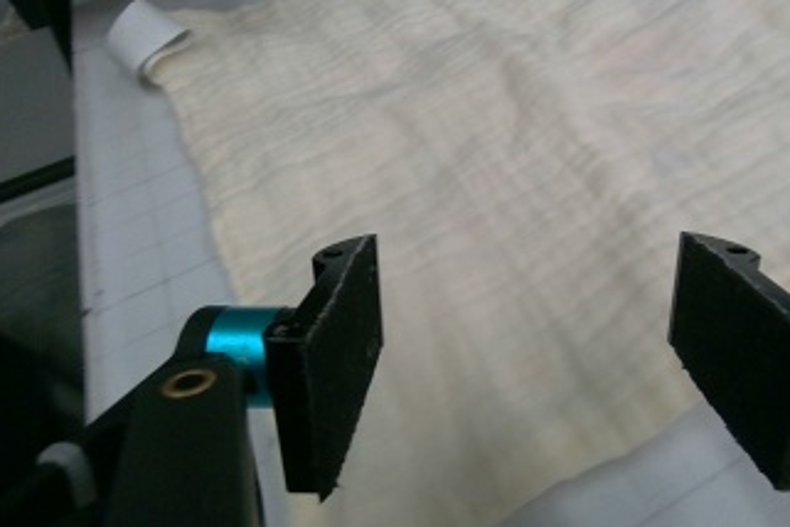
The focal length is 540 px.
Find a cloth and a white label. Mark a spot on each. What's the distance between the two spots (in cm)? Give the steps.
Cloth: pixel (567, 144), depth ~ 19.7 cm
White label: pixel (148, 33), depth ~ 26.1 cm
Gap across the image ~ 20.5 cm
Depth gap = 26.1 - 19.7 = 6.4 cm
Total distance = sqrt(gap across the image**2 + depth gap**2) = sqrt(20.5**2 + 6.4**2) = 21.5 cm
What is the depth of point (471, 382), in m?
0.144
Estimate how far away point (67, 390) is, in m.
0.266
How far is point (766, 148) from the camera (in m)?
0.183
